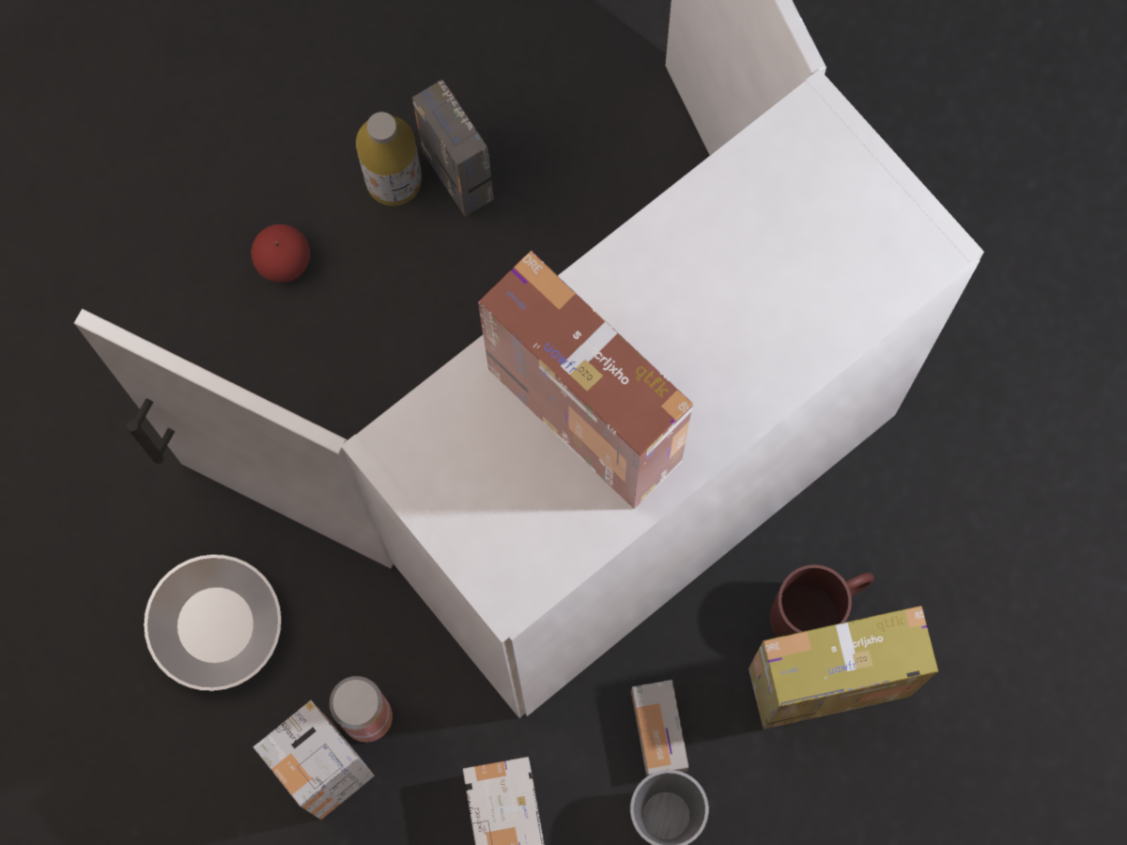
> Looking at this photo, what's the depth of the mug seen at column 813, row 600, in m? Roughly is fine.
2.5 metres.
> Let me know whether the box seen at column 314, row 760 is farther from the camera than 5 metres. Write 1 for yes and 0 for no.
0
> please estimate depth for the point at column 608, row 842
Answer in m. Roughly is fine.
2.5 metres.
> Which has the larger distance to the camera, the point at column 450, row 488 or the point at column 307, row 609?
The point at column 307, row 609.
> ok so the bottle seen at column 389, row 159 and the point at column 306, row 431, which one is further away from the camera in this shot
The bottle seen at column 389, row 159.
